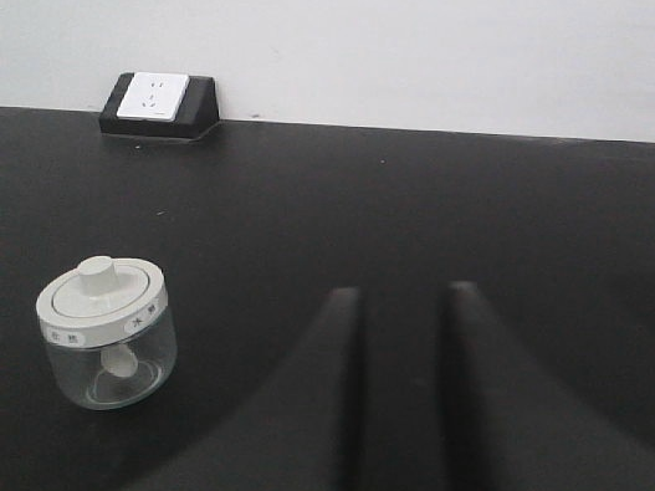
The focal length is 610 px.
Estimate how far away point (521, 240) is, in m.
0.643
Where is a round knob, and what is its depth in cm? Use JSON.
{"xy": [97, 271], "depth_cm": 41.2}
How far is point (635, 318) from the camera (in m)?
0.529
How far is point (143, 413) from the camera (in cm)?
43.3
